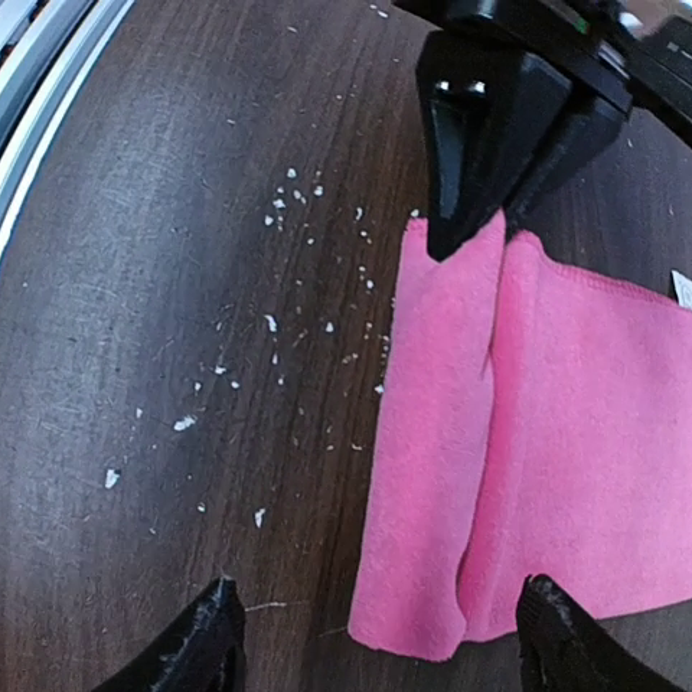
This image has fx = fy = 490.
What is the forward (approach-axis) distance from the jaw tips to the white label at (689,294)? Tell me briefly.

Around 16.8 cm to go.

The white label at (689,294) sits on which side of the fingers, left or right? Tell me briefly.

Right for the white label at (689,294).

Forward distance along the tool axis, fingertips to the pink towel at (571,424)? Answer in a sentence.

It's 9.7 cm.

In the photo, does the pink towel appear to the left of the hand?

no

